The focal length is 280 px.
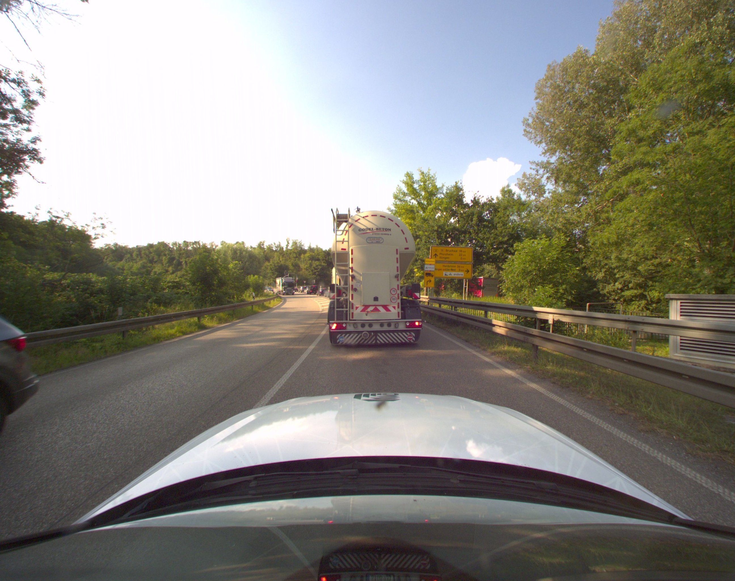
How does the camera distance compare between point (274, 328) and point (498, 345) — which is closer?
point (498, 345)

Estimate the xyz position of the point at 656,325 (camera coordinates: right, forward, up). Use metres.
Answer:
(5.83, 5.66, -0.75)

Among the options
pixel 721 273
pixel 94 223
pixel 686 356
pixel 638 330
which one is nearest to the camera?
pixel 638 330

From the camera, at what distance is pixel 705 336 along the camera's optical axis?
5.11m

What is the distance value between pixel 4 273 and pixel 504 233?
29.1 meters

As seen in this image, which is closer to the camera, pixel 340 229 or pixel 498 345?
pixel 498 345

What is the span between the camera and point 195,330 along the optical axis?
35.3 ft

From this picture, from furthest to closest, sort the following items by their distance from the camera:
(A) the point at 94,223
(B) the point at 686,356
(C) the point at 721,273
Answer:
1. (A) the point at 94,223
2. (C) the point at 721,273
3. (B) the point at 686,356

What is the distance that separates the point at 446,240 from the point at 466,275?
661 centimetres

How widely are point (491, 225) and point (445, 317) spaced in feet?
50.3

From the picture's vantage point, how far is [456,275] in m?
17.7

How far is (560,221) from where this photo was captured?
26.4 metres

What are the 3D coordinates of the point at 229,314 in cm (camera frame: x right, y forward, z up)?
(-805, 1547, -143)

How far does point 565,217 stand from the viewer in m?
26.6

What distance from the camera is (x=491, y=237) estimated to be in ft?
78.3

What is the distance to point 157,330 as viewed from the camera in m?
9.03

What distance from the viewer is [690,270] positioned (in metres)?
8.36

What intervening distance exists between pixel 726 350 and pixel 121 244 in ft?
95.1

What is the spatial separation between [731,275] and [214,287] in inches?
923

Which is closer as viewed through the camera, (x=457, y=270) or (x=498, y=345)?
(x=498, y=345)

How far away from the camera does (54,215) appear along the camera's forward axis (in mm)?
16671

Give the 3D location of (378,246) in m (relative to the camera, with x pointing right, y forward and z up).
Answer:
(0.15, 7.50, 1.14)

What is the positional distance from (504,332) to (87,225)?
24513mm
